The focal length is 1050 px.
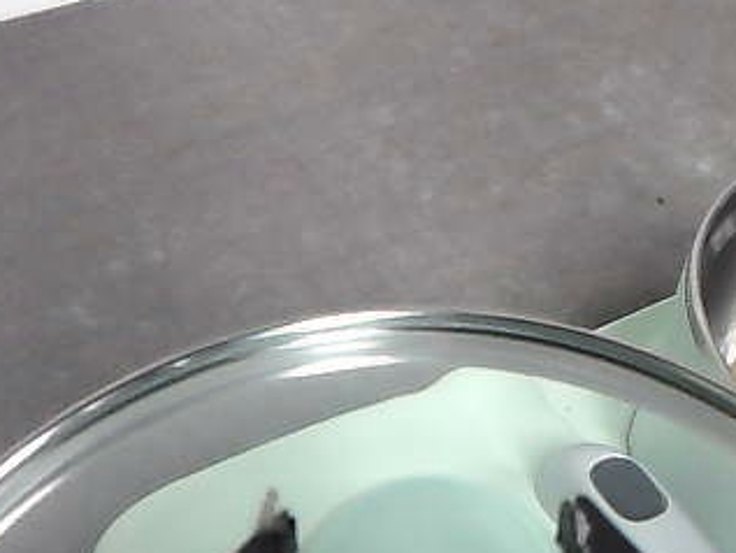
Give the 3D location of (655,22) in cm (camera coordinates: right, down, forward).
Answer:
(17.7, -15.6, 64.1)

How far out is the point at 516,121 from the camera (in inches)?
22.82

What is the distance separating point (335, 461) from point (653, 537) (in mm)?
58

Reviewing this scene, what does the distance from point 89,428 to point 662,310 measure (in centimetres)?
29.0

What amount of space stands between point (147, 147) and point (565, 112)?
228mm

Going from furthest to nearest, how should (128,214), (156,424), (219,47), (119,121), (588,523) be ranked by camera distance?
(219,47), (119,121), (128,214), (156,424), (588,523)

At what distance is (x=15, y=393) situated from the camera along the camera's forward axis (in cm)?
45.9

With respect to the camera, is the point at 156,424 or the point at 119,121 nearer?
the point at 156,424

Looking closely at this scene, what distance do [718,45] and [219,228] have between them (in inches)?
12.79

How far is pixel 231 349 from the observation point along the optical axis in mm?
183

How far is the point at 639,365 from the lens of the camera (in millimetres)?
182

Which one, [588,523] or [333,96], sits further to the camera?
[333,96]

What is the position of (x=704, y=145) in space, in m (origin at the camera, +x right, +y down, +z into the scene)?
(0.185, -0.072, 0.571)

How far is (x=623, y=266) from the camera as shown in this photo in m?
0.51

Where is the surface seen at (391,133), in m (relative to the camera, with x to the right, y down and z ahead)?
(0.013, -0.077, 0.571)

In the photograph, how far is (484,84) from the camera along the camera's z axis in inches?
23.58

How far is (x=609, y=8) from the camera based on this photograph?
0.65 metres

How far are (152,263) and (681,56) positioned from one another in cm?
33.3

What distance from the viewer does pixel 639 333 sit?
40.5cm

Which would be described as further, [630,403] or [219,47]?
[219,47]

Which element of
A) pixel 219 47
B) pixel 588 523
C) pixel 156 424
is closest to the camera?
pixel 588 523

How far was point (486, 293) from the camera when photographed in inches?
19.67

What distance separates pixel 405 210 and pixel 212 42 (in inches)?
6.78
